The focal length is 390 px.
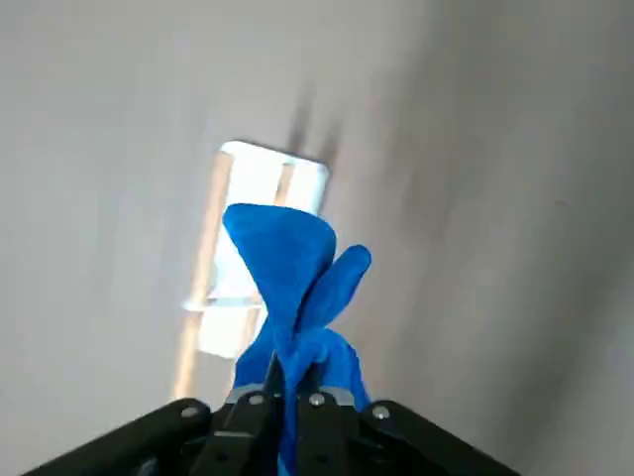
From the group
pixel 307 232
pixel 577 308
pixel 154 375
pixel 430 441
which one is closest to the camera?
pixel 430 441

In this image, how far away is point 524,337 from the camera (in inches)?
16.82

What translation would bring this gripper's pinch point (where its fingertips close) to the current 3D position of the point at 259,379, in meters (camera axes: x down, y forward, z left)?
(-0.004, -0.023, 0.012)

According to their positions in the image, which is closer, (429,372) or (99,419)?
(429,372)

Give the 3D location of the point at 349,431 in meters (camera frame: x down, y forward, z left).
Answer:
(0.045, 0.092, -0.007)

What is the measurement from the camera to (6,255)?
438mm

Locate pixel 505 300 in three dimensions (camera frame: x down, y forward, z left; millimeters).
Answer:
(63, 418, -204)

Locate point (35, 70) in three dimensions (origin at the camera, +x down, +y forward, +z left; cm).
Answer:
(-17.4, 38.4, 28.5)

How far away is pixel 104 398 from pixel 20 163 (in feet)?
0.97

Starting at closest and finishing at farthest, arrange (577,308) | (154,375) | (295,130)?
(295,130) < (577,308) < (154,375)

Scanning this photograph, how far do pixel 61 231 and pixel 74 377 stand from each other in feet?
0.61

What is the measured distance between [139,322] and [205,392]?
0.12 metres

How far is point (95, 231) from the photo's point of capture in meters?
0.42

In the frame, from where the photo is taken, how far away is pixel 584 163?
1.234 feet

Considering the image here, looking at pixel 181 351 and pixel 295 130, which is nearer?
pixel 295 130

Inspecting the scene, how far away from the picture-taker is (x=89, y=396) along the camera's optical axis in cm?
48.1

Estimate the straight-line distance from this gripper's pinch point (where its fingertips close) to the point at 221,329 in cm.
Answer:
30.8

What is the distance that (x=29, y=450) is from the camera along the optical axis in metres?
0.51

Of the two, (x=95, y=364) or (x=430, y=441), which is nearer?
(x=430, y=441)

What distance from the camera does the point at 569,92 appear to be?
361 mm

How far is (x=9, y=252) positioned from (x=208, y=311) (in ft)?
0.78

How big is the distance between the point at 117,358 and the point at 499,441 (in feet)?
1.56

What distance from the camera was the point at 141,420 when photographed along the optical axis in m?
0.10

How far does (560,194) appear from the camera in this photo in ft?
1.26

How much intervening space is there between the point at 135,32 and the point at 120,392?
0.41 m

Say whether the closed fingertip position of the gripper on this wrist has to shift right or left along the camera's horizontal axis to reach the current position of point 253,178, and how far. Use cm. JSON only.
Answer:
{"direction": "left", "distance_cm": 5.9}

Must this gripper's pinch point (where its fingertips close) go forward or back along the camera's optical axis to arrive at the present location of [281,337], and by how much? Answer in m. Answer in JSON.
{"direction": "back", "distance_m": 0.019}
